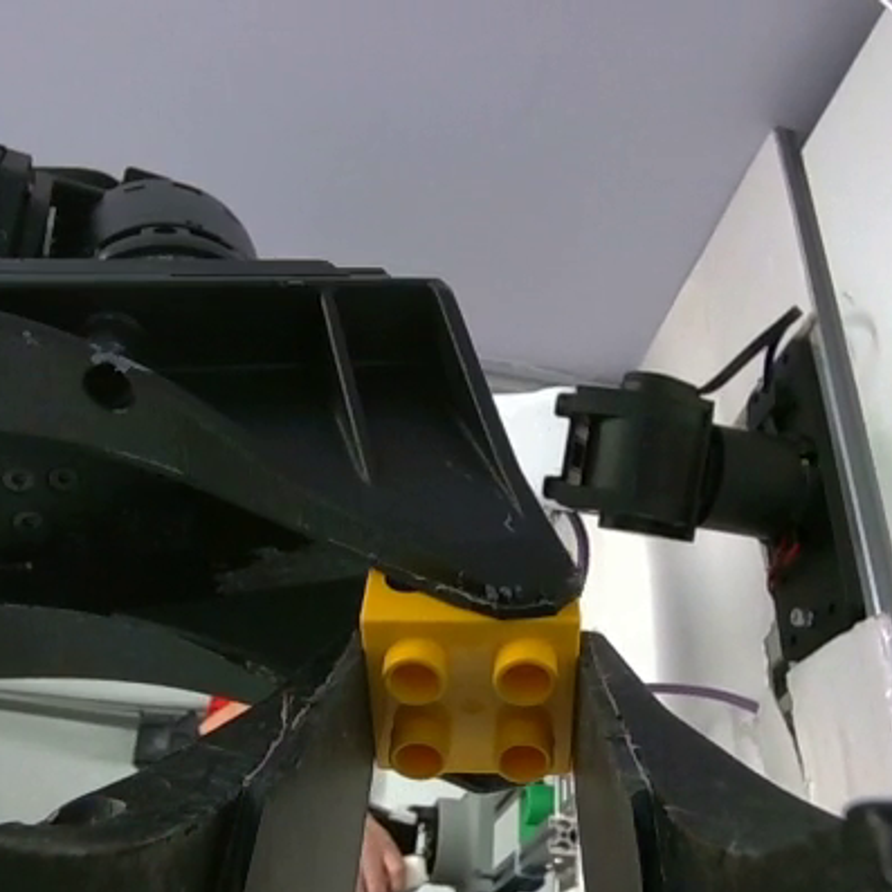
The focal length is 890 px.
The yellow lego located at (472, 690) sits 1.9 cm from the gripper's fingertips.
